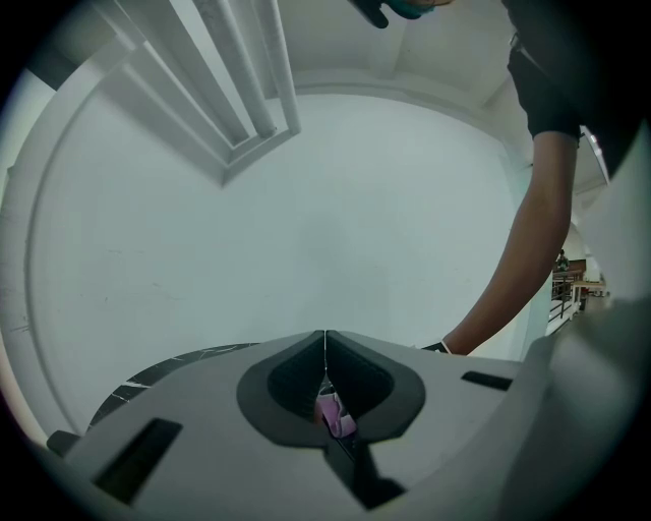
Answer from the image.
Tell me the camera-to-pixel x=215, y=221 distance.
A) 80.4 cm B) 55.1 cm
A
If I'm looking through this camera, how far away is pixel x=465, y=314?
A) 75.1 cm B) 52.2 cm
A
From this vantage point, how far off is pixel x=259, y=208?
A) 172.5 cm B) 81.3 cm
B
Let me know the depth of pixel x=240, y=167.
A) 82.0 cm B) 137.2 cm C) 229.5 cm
A
